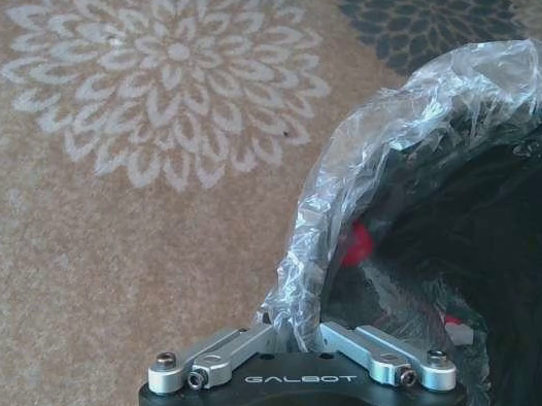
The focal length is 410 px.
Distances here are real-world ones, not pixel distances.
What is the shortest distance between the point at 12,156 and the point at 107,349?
0.868ft

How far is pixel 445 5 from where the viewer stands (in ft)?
2.562

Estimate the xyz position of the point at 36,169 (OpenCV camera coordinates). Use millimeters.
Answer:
(-287, -41, 493)

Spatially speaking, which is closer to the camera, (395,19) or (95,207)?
(95,207)

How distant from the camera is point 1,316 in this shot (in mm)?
422

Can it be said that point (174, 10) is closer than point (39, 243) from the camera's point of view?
No

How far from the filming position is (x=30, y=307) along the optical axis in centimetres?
43.1

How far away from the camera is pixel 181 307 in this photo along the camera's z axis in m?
0.466

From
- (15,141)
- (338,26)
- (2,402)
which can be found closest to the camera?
(2,402)

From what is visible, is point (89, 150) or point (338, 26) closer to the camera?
point (89, 150)

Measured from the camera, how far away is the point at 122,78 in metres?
0.569

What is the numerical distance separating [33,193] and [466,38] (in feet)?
2.470

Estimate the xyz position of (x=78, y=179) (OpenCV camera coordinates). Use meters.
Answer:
(-0.237, -0.028, 0.500)

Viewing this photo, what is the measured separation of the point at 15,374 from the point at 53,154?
259 millimetres

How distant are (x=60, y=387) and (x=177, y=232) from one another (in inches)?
8.23

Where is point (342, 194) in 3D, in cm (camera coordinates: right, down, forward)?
(2.9, -0.3, 16.6)

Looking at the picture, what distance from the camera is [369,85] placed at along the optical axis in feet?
2.177

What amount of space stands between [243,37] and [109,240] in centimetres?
37.6

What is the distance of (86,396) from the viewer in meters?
0.410

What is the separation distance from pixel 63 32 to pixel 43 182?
0.234 meters

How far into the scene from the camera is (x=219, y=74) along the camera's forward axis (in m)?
0.608

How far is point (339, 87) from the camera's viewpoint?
64.8 centimetres

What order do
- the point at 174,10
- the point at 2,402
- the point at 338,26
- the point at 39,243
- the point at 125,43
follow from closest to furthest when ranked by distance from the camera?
1. the point at 2,402
2. the point at 39,243
3. the point at 125,43
4. the point at 174,10
5. the point at 338,26
